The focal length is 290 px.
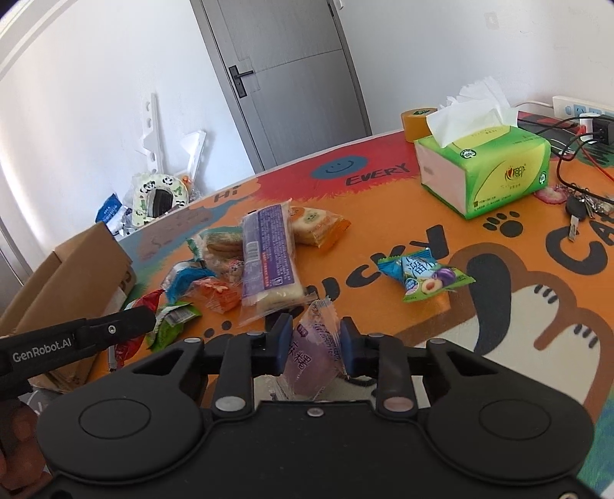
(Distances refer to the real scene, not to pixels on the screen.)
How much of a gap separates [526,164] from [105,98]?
2.192m

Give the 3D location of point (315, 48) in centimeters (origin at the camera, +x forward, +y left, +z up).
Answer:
(149.4, 0.0, 130.1)

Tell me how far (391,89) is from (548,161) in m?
1.284

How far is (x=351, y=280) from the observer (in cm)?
22.7

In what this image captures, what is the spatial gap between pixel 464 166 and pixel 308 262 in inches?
6.44

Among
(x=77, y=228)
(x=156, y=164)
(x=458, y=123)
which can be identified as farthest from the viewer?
(x=77, y=228)

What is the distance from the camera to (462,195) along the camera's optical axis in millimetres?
230

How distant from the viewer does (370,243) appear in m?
0.258

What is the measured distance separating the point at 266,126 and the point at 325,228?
1.685 metres

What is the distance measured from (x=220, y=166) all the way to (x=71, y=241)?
1.616 meters

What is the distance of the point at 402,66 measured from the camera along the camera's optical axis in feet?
3.409

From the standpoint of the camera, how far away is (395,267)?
0.196m

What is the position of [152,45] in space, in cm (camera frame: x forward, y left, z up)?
(124.7, 104.0, 132.8)

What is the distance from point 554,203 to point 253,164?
1.825m

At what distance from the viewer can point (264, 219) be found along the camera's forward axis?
0.871ft

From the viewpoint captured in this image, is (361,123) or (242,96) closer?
(242,96)

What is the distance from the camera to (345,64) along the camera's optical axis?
5.182ft

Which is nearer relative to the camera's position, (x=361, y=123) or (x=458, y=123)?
(x=458, y=123)

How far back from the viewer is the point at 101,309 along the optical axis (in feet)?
0.825

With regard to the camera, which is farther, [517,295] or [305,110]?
[305,110]

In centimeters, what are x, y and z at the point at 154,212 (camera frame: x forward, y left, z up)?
(156.7, 99.0, 25.5)

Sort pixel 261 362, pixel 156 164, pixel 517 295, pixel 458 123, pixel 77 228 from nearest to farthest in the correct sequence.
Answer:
1. pixel 261 362
2. pixel 517 295
3. pixel 458 123
4. pixel 156 164
5. pixel 77 228

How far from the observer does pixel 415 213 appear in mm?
275
